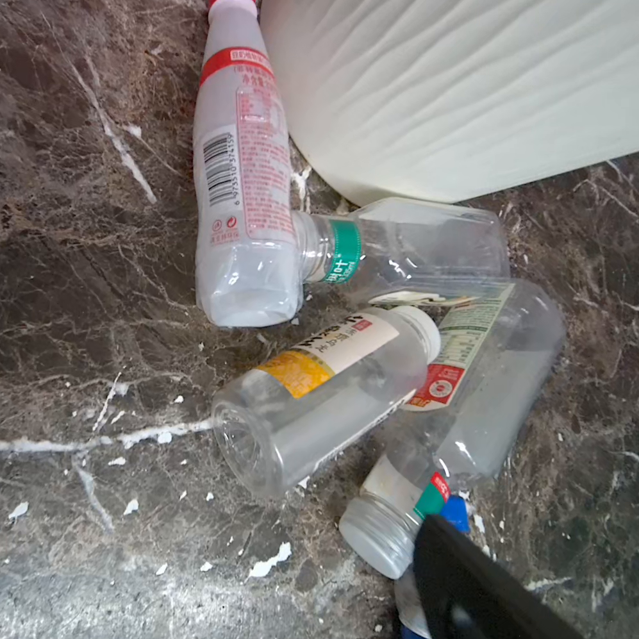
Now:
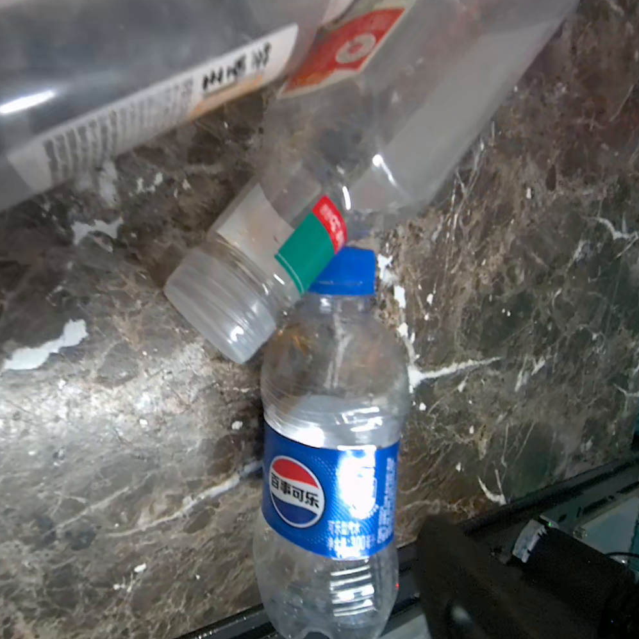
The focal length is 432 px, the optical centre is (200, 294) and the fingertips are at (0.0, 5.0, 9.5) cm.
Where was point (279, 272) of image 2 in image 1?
[412, 515]
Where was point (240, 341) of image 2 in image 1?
[397, 561]
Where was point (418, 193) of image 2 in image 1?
[491, 466]
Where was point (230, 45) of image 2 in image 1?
[388, 405]
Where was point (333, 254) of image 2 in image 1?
[443, 503]
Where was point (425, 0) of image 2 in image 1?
[475, 361]
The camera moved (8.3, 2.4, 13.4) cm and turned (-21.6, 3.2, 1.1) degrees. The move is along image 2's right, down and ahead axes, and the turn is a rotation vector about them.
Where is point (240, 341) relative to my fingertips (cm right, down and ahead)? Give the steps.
In image 1: (397, 561)
Lens distortion: small
Without the rotation = (397, 561) rotated by (21.6, -3.2, -1.1) degrees = (347, 365)
Parallax in x = 347 - 240 = 107 px
Pixels from centre = 347 - 200 = 147 px
Depth = (focal length * move right - pixels from centre * move ahead) / parallax = (432 * 8.3 - 147 * 13.4) / 107 = (3585.6 - 1969.8) / 107 = 1615.8 / 107 = 15.1 cm
Right of the camera = (x - centre x) * depth / focal length = (240 - 200) * 15.1 / 432 = 1.4 cm
Down from the camera = (y - centre y) * depth / focal length = (341 - 294) * 15.1 / 432 = 1.6 cm
From the fingertips = (right, down, depth) - fingertips = (1.4, 1.6, 15.1) - (0.0, 5.0, 9.5) = (1.4, -3.4, 5.6) cm
Between the fingers? no
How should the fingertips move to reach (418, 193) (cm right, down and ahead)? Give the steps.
In image 1: (491, 466)
Lens distortion: small, but non-square pixels can throw off triangulation
Depth ≈ 14.9 cm
Right of the camera ≈ 7.6 cm
Down from the camera ≈ -3.3 cm
From the fingertips = (right, down, depth) - fingertips = (7.6, -3.3, 14.9) - (0.0, 5.0, 9.5) = (7.6, -8.3, 5.4) cm
Between the fingers? no
